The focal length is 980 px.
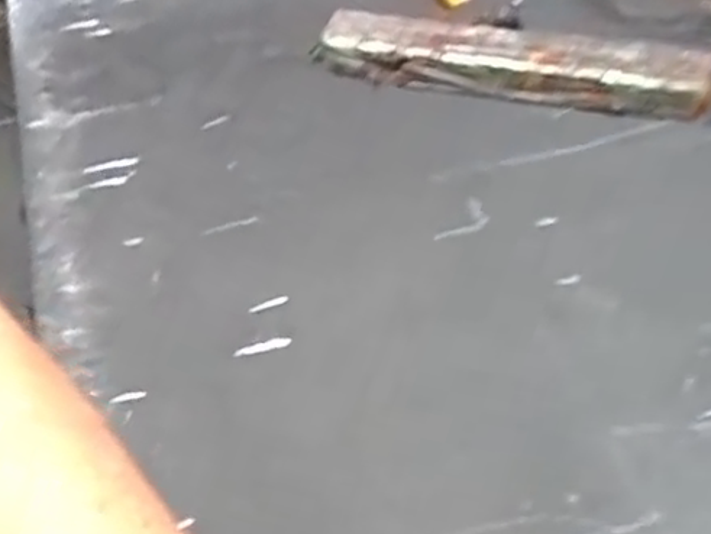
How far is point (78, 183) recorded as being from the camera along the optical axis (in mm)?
622

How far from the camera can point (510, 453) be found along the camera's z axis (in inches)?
18.63

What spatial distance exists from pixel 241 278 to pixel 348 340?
3.19 inches

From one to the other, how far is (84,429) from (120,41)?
0.514m

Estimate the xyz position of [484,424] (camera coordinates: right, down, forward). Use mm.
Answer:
(64, 79, 488)

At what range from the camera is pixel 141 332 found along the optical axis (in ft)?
1.745

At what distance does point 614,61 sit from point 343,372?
28.8 centimetres

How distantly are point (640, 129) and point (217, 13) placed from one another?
0.331 m

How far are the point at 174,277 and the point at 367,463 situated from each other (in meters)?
0.175

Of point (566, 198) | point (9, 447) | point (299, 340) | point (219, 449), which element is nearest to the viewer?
point (9, 447)

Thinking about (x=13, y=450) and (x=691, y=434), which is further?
(x=691, y=434)

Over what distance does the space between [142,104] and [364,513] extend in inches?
14.22

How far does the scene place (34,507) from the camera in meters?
0.259

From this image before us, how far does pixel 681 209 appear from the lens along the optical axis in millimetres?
578

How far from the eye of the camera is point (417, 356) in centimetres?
51.6

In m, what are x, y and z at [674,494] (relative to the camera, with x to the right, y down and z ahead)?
(0.146, 0.104, 0.453)

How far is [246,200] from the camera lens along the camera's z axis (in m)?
0.605

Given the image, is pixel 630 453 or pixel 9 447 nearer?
pixel 9 447

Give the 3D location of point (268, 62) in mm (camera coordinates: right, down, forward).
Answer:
(-64, -148, 718)

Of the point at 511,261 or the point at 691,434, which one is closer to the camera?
the point at 691,434

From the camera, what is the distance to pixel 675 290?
536 millimetres

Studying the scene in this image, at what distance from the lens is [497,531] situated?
17.41 inches

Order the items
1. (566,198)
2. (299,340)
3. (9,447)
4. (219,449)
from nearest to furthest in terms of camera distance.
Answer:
(9,447) → (219,449) → (299,340) → (566,198)
